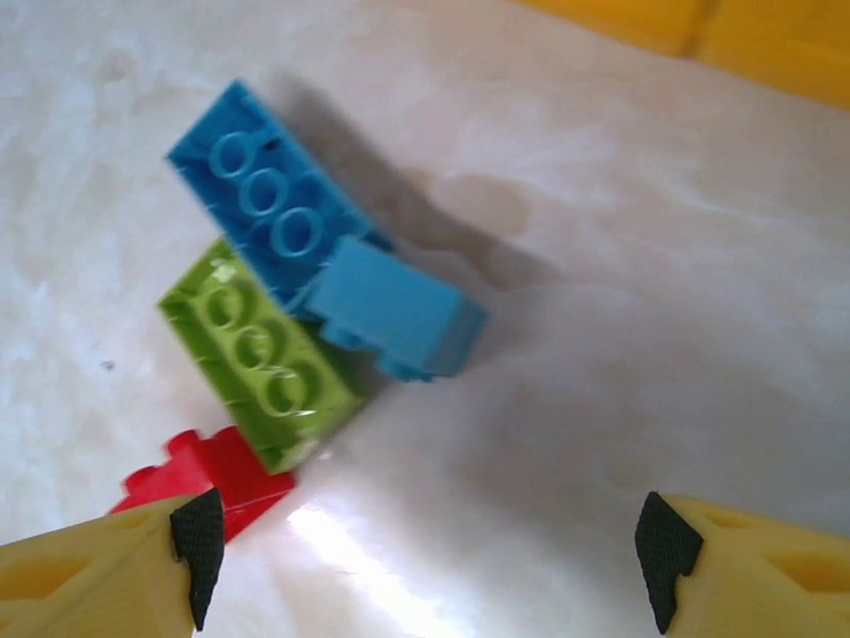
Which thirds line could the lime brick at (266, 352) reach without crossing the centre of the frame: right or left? Left
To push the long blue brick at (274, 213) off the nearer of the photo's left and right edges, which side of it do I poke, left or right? Right
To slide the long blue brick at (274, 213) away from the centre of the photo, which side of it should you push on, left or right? Right
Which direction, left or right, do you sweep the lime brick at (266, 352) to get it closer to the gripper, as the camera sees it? Right
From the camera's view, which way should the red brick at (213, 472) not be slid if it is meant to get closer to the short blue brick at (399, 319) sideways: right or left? Left
